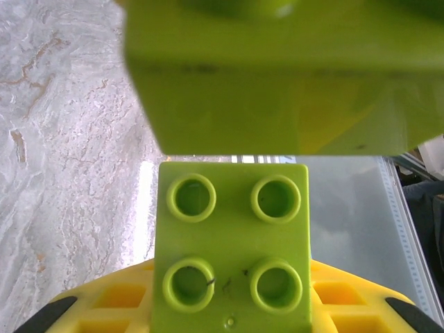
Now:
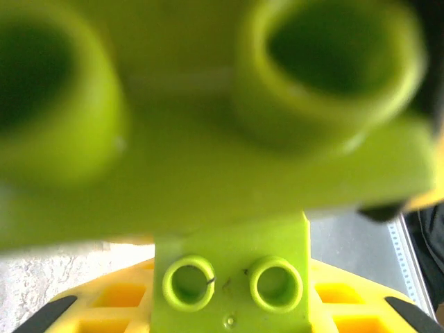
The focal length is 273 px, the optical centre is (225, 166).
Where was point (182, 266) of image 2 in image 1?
moved
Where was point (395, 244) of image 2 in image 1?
[413, 275]
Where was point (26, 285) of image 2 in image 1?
[68, 273]
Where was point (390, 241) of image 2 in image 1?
[407, 271]
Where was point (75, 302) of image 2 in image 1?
on the gripper
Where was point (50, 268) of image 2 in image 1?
[89, 260]
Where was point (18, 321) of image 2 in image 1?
hidden
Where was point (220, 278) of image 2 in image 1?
moved
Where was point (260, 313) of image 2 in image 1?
moved
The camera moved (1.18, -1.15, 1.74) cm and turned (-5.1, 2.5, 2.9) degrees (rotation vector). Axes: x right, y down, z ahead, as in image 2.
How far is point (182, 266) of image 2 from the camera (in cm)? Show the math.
In image 1: it moved, so can't triangulate
Estimated depth ≈ 5.0 cm
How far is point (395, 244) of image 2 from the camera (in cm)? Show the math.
In image 1: (413, 275)
Lens distortion: small
Corrected for the turn = (413, 275) rotated by (5.1, -2.5, -2.9) degrees = (395, 236)
Shift in y = 236 − 244 = -8 px, too small to triangulate
Estimated depth ≈ 57.5 cm
